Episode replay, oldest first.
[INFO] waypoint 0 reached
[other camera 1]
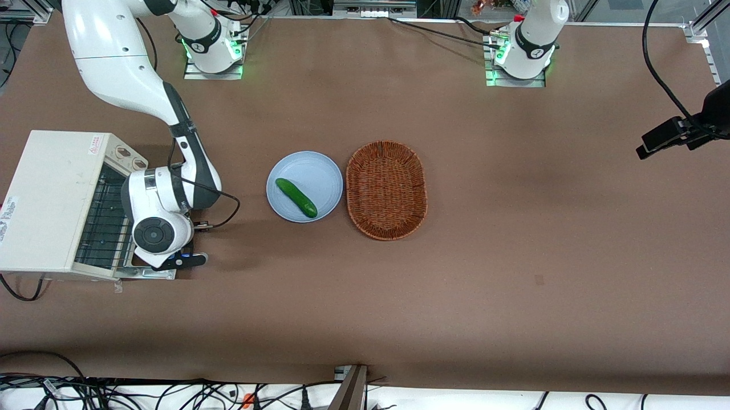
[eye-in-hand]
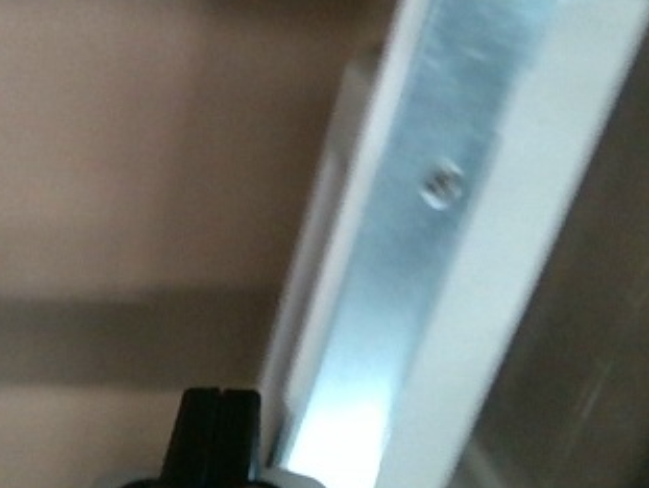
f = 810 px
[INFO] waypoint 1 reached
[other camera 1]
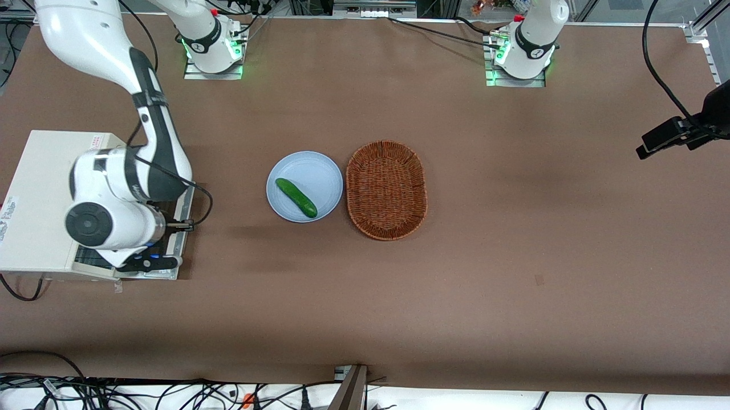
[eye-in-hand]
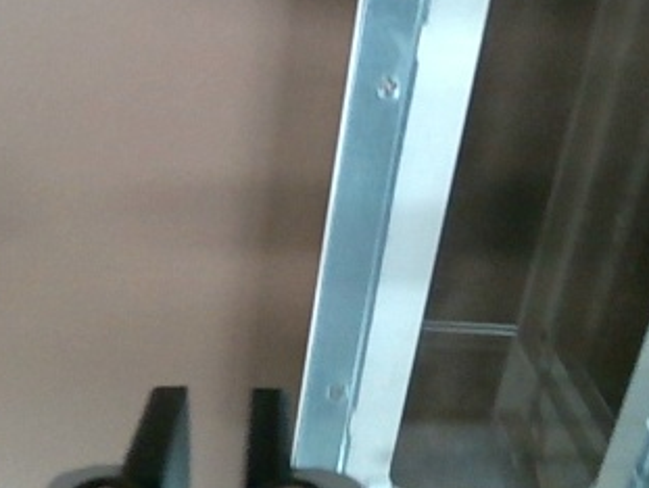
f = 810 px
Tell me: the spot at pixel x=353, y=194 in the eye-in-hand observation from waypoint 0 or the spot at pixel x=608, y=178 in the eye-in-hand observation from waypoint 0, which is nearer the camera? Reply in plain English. Measured from the camera, the closer of the spot at pixel x=353, y=194 in the eye-in-hand observation from waypoint 0 and the spot at pixel x=608, y=178 in the eye-in-hand observation from waypoint 0 is the spot at pixel x=353, y=194 in the eye-in-hand observation from waypoint 0.
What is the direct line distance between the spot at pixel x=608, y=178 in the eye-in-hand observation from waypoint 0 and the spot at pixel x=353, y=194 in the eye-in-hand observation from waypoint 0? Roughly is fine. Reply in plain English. Straight-line distance, the spot at pixel x=608, y=178 in the eye-in-hand observation from waypoint 0 to the spot at pixel x=353, y=194 in the eye-in-hand observation from waypoint 0: 100 mm.
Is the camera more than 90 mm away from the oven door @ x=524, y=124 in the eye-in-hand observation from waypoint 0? yes
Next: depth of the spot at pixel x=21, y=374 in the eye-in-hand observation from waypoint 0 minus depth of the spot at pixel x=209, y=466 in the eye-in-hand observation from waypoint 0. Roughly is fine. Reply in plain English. The depth gap between the spot at pixel x=209, y=466 in the eye-in-hand observation from waypoint 0 and the farther spot at pixel x=21, y=374 in the eye-in-hand observation from waypoint 0 is 62 mm.
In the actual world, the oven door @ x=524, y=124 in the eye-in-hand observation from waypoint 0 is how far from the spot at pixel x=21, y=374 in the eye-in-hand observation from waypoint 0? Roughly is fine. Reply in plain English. The distance separating the oven door @ x=524, y=124 in the eye-in-hand observation from waypoint 0 and the spot at pixel x=21, y=374 in the eye-in-hand observation from waypoint 0 is roughly 125 mm.
